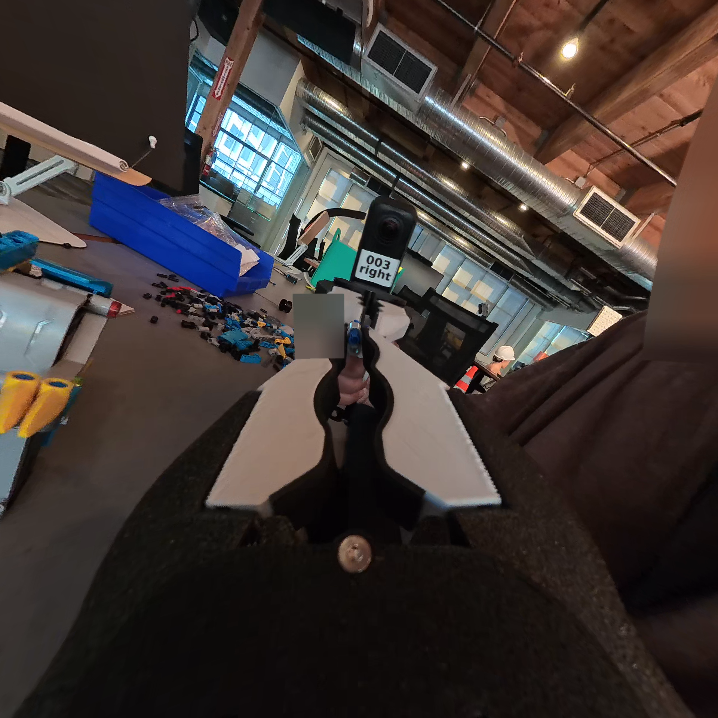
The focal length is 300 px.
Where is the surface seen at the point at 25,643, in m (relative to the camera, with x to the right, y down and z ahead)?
(-0.126, 0.108, 0.114)

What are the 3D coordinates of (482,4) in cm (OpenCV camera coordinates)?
(104.7, -300.2, 255.2)

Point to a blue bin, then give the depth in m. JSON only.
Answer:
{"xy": [175, 237], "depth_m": 0.548}

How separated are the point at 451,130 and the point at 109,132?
3830 mm

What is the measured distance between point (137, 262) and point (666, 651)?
75.2cm

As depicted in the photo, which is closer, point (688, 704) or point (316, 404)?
point (316, 404)

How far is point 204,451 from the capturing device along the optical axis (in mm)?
74

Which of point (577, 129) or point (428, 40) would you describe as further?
point (428, 40)

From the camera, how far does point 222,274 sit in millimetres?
566

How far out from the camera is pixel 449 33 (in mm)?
2950

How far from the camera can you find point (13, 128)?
1.021 ft

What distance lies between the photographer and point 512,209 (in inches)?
191.89

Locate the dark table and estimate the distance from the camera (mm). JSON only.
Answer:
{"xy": [155, 388], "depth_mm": 272}

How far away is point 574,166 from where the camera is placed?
11.836 feet

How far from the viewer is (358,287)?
10.58 inches

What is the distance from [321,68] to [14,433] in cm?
629.9

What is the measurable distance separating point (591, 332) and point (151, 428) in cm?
411.6

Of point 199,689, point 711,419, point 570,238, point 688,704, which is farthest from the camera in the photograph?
point 570,238

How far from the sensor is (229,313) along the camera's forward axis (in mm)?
531
